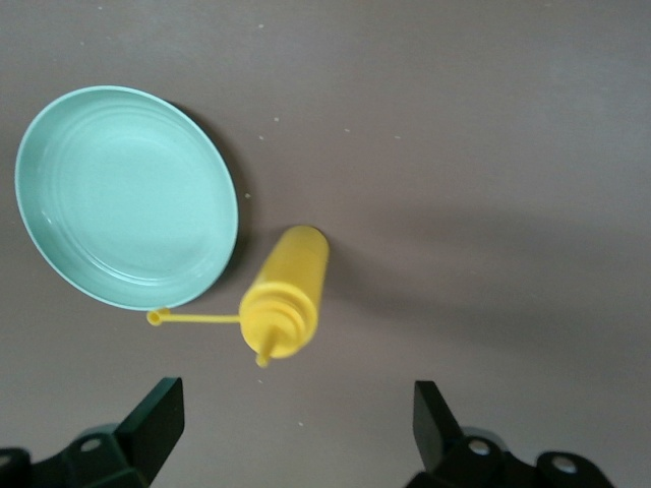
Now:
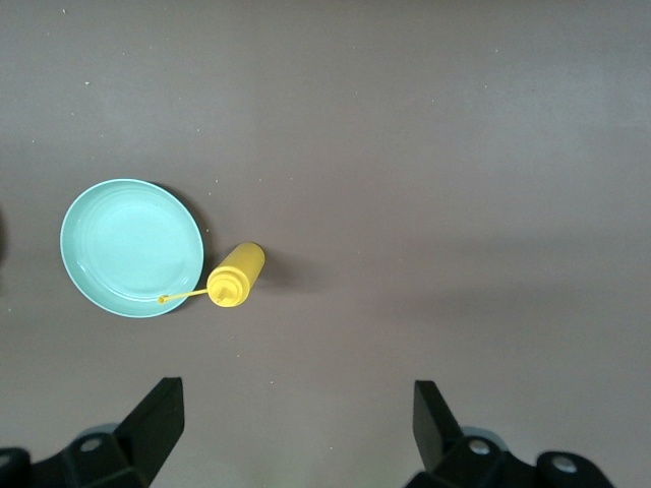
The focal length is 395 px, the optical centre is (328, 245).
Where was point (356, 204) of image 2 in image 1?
[491, 198]
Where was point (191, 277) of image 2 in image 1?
[213, 261]
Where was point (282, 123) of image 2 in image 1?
[404, 39]
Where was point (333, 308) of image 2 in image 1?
[412, 343]
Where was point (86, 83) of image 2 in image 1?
out of view
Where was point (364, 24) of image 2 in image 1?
out of view
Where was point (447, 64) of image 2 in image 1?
out of view
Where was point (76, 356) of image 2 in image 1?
[32, 338]
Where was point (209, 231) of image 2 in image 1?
[249, 197]
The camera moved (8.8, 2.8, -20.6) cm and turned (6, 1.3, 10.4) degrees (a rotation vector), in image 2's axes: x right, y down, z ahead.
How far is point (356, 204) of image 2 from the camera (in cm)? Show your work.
Match in image 1: (491, 198)
Lens distortion: small
Without the rotation = (491, 198) rotated by (-6, -1.3, -10.4) degrees = (472, 212)
Parallax in x = 472 - 356 = 116 px
Pixels from centre = 472 - 328 = 144 px
Depth = (focal length * move right - pixels from centre * move ahead) / parallax = (395 * 8.8 - 144 * (-20.6)) / 116 = (3476 - (-2966.4)) / 116 = 6442.4 / 116 = 55.5 cm
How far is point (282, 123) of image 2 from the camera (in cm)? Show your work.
Match in image 1: (404, 39)
Lens distortion: small
Without the rotation = (404, 39) rotated by (-6, -1.3, -10.4) degrees = (359, 81)
Parallax in x = 359 - 282 = 77 px
Pixels from centre = 359 - 328 = 31 px
Depth = (focal length * move right - pixels from centre * move ahead) / parallax = (395 * 8.8 - 31 * (-20.6)) / 77 = (3476 - (-638.6)) / 77 = 4114.6 / 77 = 53.4 cm
